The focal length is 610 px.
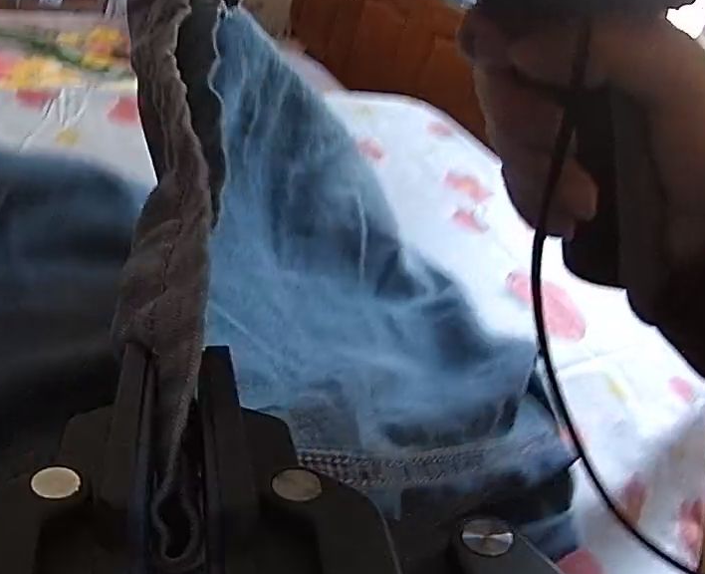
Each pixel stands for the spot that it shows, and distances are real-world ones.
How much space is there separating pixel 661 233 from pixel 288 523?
0.480 feet

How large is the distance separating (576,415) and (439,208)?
0.711 ft

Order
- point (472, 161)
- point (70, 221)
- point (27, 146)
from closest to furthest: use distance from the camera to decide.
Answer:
point (70, 221)
point (27, 146)
point (472, 161)

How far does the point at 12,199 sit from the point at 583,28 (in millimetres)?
216

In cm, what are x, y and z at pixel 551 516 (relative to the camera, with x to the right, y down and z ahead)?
(9.2, 9.9, 25.0)

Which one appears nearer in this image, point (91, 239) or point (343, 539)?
point (343, 539)

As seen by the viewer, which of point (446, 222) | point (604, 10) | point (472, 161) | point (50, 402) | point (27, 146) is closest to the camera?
point (604, 10)

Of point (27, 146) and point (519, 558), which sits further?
point (27, 146)

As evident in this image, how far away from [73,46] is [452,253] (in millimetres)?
1112

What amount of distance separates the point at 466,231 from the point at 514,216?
0.271 ft

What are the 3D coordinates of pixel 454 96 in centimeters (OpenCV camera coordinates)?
(32.5, -55.3, 178.2)

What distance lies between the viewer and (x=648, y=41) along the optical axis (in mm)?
145

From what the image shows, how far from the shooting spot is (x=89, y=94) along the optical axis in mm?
457

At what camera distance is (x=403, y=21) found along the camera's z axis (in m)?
1.86

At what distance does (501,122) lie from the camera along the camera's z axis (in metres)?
0.18

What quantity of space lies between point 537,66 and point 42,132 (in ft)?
1.19

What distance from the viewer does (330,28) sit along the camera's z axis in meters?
2.12

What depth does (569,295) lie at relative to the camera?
481mm

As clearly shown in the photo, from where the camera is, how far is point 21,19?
3.997ft

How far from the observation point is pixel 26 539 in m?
0.06

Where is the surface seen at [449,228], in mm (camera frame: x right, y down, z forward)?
(79, -45, 493)

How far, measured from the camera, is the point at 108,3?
5.983 ft

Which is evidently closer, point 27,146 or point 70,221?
point 70,221
